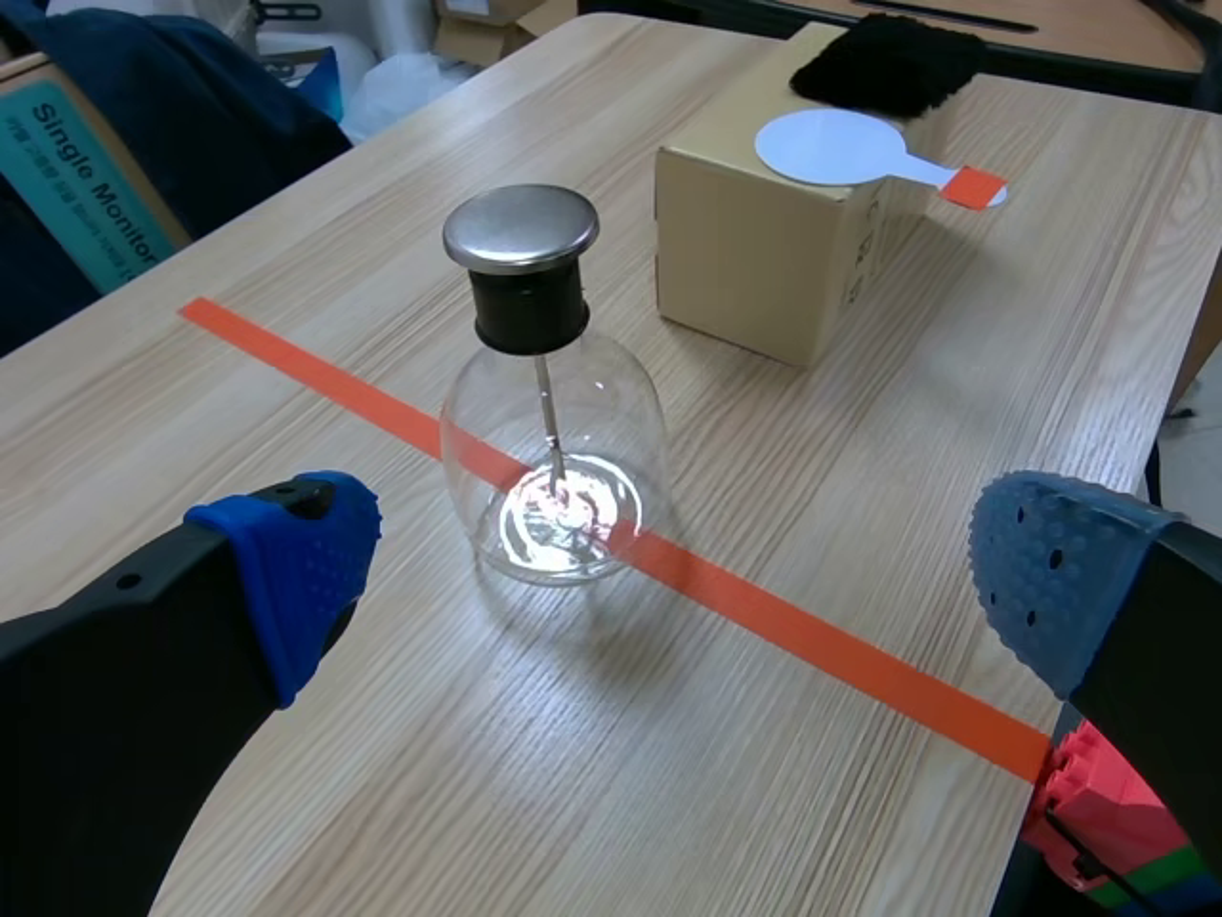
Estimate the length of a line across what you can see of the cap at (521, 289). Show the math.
True size ≈ 5.5 cm
Endpoints: (521, 186), (521, 354)
Apparent size = 354 - 186 = 168 px
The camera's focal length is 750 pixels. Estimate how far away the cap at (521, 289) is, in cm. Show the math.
Depth = focal length · true size / apparent size = 750 · 5.5 / 168 = 24.6 cm
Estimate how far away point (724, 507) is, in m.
0.35
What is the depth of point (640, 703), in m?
0.29
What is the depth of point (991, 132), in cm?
54.3
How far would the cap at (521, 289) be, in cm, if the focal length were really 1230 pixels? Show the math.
Depth = focal length · true size / apparent size = 1230 · 5.5 / 168 = 40.3 cm
